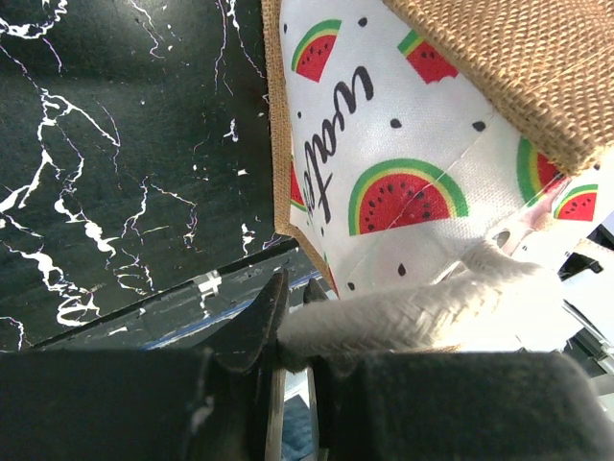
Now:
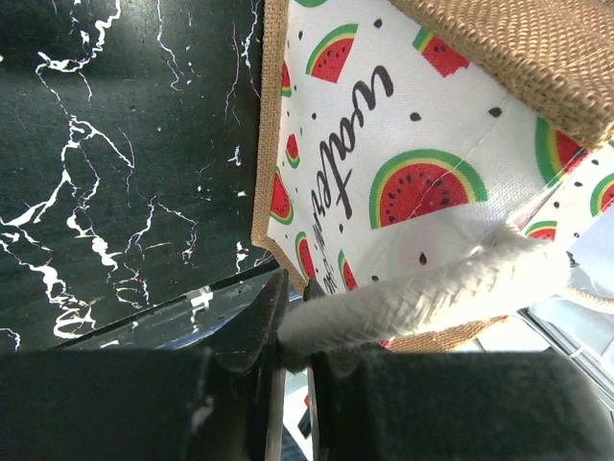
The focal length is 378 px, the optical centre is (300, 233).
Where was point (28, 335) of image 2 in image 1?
[31, 323]
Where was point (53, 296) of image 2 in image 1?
[51, 283]
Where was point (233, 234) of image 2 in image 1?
[237, 216]
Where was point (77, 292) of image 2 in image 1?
[76, 279]
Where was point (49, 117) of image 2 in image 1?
[17, 92]
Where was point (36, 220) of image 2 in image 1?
[21, 205]
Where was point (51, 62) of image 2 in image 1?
[9, 28]
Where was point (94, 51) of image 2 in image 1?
[57, 13]
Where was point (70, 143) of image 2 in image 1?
[45, 120]
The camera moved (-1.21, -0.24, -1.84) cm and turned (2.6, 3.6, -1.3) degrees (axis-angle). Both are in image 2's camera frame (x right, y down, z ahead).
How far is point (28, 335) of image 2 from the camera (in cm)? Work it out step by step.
In image 1: (31, 323)
Lens distortion: small
With the camera's turn undone = (31, 323) rotated by (-2.6, -3.6, 1.3) degrees = (-12, 339)
Disparity in x = -12 - 28 = -40 px
Pixels from centre = -12 - 300 = -312 px
Depth = (focal length * move right - pixels from centre * move ahead) / disparity = (378 * (-1.21) - (-312) * (-1.84)) / (-40) = (-457.38 - 574.08) / (-40) = -1031.46 / (-40) = 25.8 cm
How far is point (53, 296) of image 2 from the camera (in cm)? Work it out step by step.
In image 1: (51, 283)
Lens distortion: small
With the camera's turn undone = (51, 283) rotated by (-2.6, -3.6, 1.3) degrees = (12, 297)
Disparity in x = 12 - 53 = -41 px
Pixels from centre = 12 - 300 = -288 px
Depth = (focal length * move right - pixels from centre * move ahead) / disparity = (378 * (-1.21) - (-288) * (-1.84)) / (-41) = (-457.38 - 529.92) / (-41) = -987.3 / (-41) = 24.1 cm
